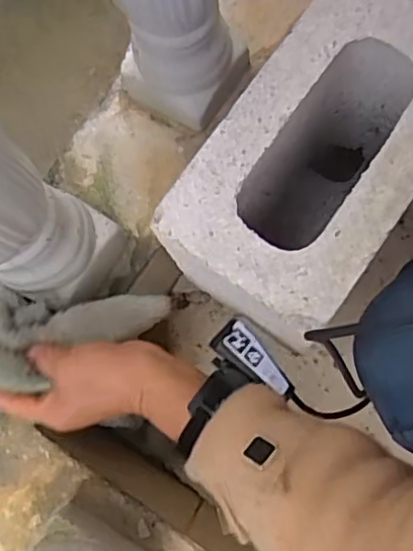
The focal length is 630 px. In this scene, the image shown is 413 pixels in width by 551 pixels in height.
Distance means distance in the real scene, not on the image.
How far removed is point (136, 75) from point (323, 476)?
1.300 feet

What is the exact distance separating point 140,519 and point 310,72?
15.72 inches

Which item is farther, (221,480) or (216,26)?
(216,26)

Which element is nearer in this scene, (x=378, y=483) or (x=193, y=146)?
(x=378, y=483)

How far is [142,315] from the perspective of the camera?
524 mm

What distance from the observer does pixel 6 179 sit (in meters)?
0.386

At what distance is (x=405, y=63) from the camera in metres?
0.382

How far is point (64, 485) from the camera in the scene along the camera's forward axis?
569mm

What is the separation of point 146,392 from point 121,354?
3.5 centimetres

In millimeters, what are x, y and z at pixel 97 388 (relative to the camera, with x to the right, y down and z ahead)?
(-77, 80, 454)

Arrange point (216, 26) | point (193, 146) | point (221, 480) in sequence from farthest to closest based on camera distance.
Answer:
point (193, 146)
point (216, 26)
point (221, 480)

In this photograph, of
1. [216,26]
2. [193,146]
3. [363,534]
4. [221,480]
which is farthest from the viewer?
[193,146]

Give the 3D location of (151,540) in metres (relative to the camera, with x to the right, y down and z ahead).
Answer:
(-0.047, 0.228, 0.552)

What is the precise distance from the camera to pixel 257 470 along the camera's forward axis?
403 millimetres

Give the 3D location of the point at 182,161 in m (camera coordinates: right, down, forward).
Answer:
(-0.023, -0.113, 0.616)

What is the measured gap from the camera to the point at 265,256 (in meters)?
0.358

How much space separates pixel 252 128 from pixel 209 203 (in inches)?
2.11

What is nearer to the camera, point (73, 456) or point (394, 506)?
point (394, 506)

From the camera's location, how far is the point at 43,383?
48.2 centimetres

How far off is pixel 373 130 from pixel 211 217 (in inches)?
7.98

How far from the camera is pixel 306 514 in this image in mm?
379

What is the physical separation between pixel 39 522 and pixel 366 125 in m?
0.442

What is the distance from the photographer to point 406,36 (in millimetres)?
376
